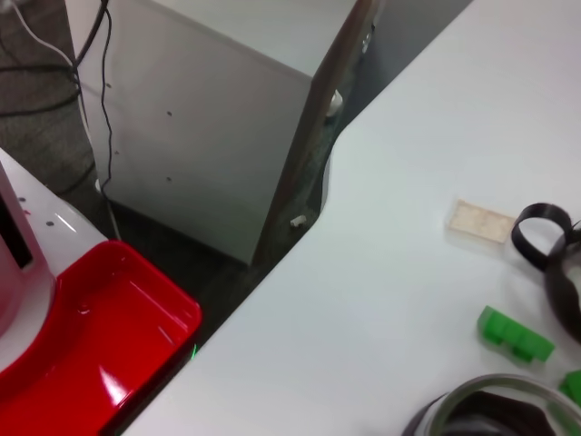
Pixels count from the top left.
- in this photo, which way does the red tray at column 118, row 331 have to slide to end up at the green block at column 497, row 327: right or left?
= right
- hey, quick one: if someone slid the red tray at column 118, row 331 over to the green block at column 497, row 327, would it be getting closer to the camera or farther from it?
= closer
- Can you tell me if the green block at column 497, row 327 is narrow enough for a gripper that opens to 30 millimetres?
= Yes
